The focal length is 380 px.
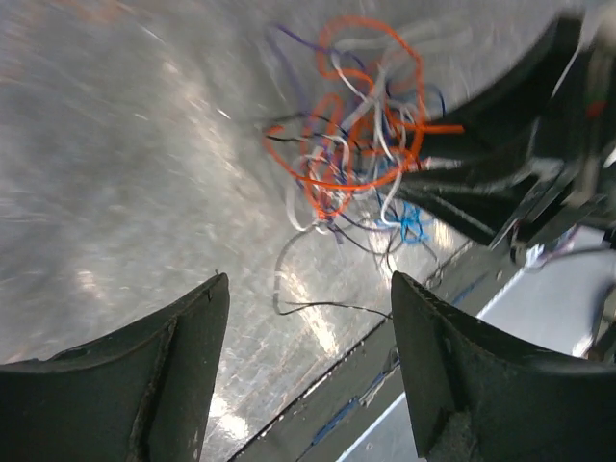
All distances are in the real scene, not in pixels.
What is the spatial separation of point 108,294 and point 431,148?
21.1 cm

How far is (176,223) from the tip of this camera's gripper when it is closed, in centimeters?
10.0

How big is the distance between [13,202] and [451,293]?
383 millimetres

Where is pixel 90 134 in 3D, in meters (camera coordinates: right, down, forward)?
(-0.103, -0.045, 0.173)

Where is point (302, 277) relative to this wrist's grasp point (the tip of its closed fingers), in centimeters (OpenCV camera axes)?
(-0.6, 1.4, 13.1)

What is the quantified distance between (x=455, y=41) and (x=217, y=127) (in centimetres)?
20.2

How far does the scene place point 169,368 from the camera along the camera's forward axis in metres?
0.087

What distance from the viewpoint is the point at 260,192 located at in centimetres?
23.5

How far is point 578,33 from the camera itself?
0.153 meters

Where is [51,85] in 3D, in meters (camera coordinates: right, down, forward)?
(-0.112, -0.063, 0.159)

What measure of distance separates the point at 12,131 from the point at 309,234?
0.565 feet

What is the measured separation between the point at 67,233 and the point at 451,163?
0.743 feet

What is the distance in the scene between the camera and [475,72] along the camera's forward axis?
12.34 inches

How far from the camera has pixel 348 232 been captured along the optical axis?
291 millimetres

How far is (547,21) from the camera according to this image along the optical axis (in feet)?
1.136

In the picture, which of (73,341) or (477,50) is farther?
(477,50)

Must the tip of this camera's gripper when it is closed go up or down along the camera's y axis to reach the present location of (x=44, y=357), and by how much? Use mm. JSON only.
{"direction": "down", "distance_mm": 46}

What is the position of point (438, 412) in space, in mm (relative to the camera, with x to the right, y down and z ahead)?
(31, 45, 93)

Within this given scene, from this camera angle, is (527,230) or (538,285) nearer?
(527,230)

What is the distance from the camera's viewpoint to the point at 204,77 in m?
0.193

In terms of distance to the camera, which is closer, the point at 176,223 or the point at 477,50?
the point at 176,223

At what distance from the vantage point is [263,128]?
22.2cm

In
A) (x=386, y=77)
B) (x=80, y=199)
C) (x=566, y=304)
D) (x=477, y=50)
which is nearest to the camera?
(x=80, y=199)

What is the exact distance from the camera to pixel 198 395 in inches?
4.27

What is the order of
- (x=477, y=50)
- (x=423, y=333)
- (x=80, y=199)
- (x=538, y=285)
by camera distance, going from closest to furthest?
(x=423, y=333), (x=80, y=199), (x=477, y=50), (x=538, y=285)

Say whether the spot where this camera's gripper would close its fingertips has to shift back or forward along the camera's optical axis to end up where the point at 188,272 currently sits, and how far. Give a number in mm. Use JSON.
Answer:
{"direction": "forward", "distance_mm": 76}

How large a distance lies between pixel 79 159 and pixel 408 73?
0.217m
